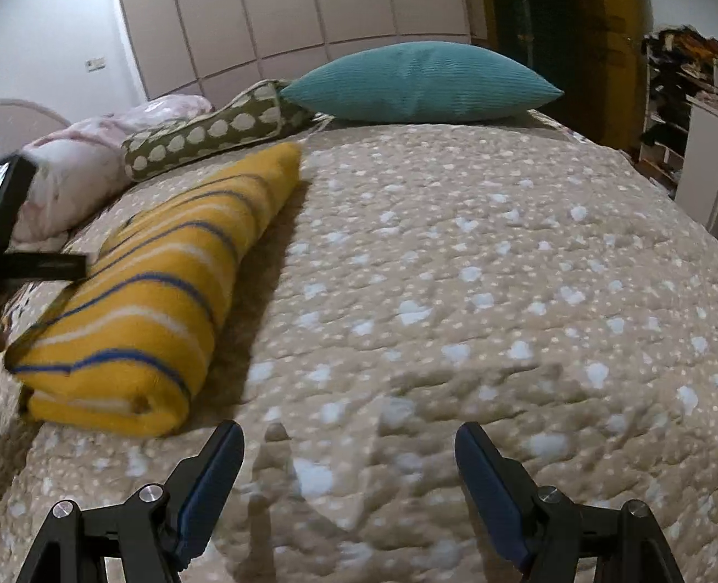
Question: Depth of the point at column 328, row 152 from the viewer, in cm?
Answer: 43.4 centimetres.

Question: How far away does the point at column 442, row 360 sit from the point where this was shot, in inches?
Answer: 6.0 inches.

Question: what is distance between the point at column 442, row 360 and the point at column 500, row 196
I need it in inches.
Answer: 7.2 inches.

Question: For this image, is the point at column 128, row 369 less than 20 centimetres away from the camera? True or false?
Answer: True.

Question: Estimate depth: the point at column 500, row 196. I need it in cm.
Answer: 26.7 centimetres.

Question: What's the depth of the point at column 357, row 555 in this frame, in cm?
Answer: 9.2 centimetres.

